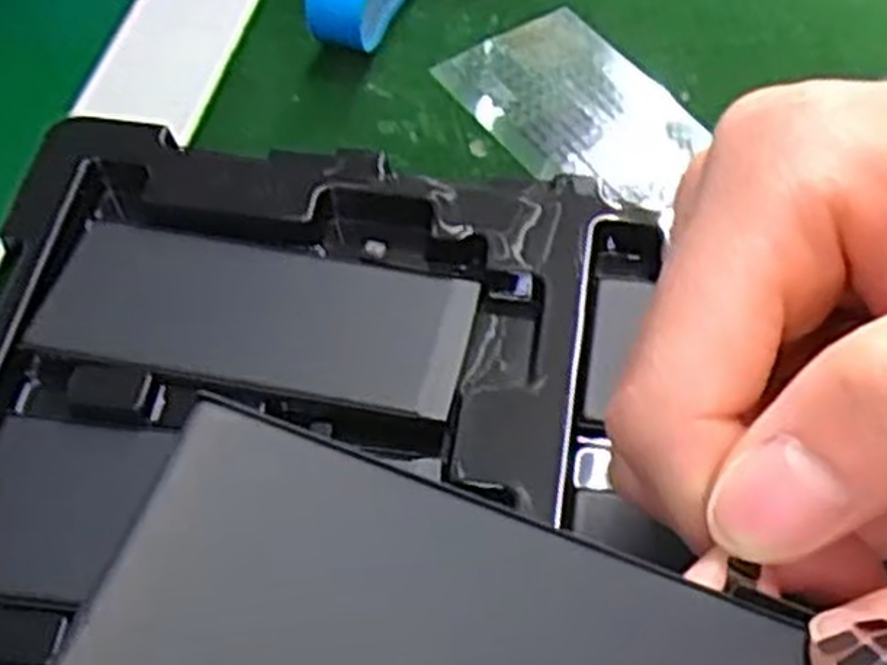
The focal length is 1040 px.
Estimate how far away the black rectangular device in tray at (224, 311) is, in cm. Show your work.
Endpoints: (51, 288), (466, 357)
Actual size ≈ 10.2 cm
Size in the image = sqrt((466 - 51)^2 + (357 - 288)^2) = 421 px
Depth = focal length * actual size / size in the image = 1040 * 10.2 / 421 = 25.2 cm
